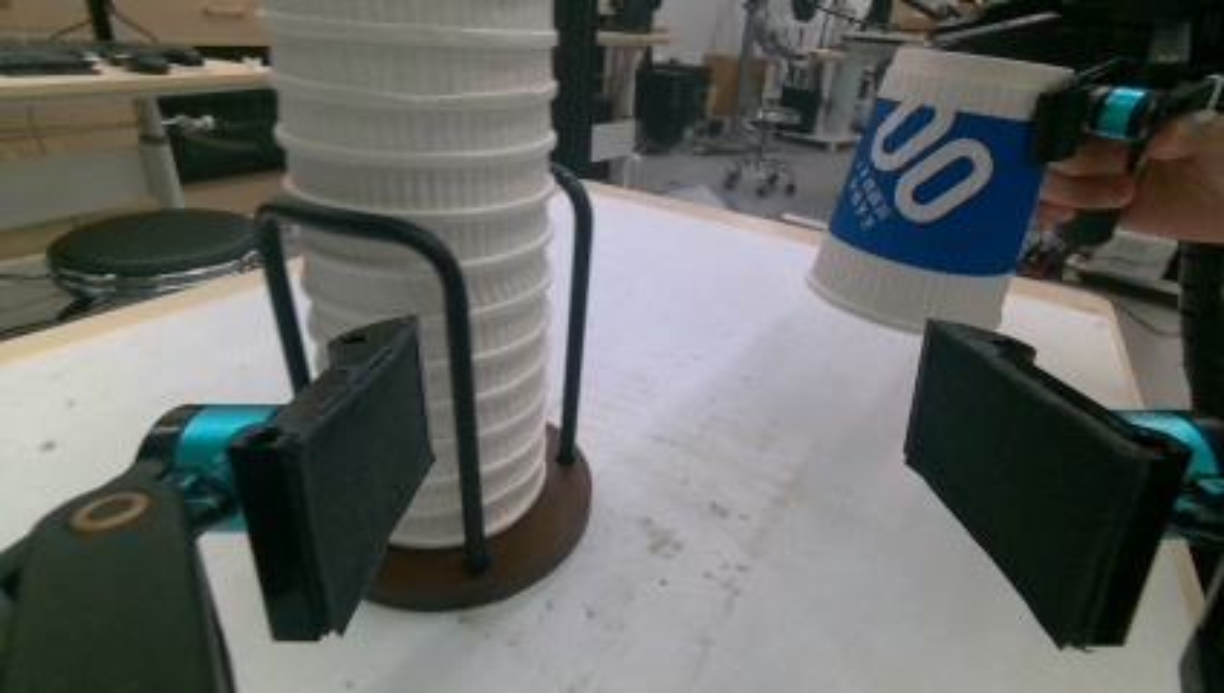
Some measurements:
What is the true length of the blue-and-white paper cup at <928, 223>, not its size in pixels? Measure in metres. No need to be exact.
About 0.09 metres
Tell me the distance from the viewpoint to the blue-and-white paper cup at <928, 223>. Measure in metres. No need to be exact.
About 0.22 metres
